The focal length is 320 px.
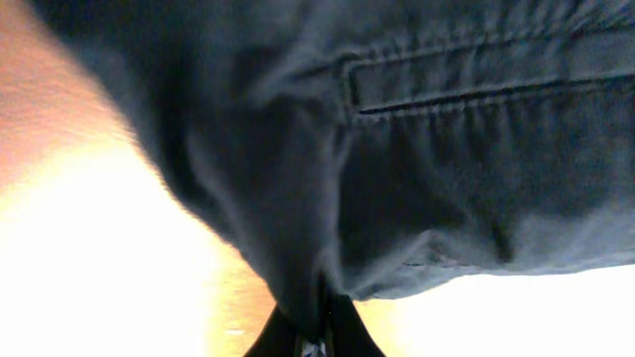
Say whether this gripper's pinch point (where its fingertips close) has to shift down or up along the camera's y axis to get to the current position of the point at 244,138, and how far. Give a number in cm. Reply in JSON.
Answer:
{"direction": "up", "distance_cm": 4.8}

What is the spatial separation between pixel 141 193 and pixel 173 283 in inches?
1.77

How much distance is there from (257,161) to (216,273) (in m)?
0.053

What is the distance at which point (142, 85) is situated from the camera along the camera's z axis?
9.5cm

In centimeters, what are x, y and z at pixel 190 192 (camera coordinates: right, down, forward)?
(-4.5, 0.5, 11.3)

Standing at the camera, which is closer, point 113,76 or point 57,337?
point 113,76

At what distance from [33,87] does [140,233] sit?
5.7cm

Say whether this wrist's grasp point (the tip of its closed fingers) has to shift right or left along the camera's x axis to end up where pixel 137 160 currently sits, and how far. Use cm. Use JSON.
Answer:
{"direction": "left", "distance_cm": 5.8}

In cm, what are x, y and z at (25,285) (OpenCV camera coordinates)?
(-11.9, 4.3, 13.0)

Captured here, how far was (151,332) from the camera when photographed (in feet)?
0.492

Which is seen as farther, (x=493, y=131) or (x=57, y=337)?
(x=57, y=337)

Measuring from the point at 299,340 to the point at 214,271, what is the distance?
7.9 centimetres

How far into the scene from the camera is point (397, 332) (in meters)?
0.159

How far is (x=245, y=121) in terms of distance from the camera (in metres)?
0.110

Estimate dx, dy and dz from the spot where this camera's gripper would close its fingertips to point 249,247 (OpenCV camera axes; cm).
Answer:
(-2.5, -0.8, 2.7)

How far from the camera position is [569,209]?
0.129 m

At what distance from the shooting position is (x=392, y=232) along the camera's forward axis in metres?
0.123

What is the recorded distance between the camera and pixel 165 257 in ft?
0.417

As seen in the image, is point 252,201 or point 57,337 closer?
point 252,201

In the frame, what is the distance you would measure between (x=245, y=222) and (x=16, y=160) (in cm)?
7.6

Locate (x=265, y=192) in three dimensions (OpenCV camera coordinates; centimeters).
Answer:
(-1.9, 0.5, 11.6)

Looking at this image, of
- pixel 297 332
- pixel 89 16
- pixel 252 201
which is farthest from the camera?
pixel 252 201

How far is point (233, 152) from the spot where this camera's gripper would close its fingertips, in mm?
54

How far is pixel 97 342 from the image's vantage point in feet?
0.497

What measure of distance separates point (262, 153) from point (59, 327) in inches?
5.03

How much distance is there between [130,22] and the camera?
87 mm

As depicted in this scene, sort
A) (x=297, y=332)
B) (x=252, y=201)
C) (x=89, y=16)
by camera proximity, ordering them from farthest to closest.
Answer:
(x=252, y=201) > (x=89, y=16) > (x=297, y=332)
